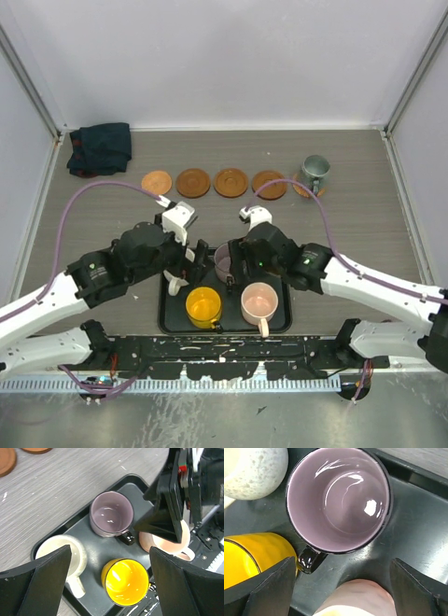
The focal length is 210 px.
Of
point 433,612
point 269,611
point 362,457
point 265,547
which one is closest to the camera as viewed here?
point 433,612

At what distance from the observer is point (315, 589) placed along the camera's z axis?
0.28 meters

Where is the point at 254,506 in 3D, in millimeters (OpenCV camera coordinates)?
(-109, -34, 288)

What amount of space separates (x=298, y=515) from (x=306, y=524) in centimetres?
1.1

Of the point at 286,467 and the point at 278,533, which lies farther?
the point at 278,533

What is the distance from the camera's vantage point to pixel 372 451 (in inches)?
8.64

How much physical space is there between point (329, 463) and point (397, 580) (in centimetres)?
12.1

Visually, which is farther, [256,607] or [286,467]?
[286,467]

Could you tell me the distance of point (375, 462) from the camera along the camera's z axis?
15.9 centimetres

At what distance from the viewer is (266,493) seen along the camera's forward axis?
0.24 meters

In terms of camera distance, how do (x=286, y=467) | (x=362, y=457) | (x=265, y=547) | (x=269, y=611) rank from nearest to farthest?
(x=269, y=611)
(x=362, y=457)
(x=265, y=547)
(x=286, y=467)

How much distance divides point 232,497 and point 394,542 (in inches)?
7.33

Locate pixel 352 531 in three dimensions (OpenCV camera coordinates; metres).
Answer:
(0.019, -0.001, 0.246)

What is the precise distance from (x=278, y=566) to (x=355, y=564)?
14.6 centimetres

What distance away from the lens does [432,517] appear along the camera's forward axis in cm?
22.9

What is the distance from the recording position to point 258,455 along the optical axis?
0.654 feet

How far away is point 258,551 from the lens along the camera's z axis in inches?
8.22

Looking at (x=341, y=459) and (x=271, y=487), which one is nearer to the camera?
(x=341, y=459)

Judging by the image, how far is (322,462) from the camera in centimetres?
18.6

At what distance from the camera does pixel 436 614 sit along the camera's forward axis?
0.07 meters

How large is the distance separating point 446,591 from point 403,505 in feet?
0.54

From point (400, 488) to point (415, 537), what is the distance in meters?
0.06

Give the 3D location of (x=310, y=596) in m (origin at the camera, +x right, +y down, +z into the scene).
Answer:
(-0.034, 0.087, 0.279)
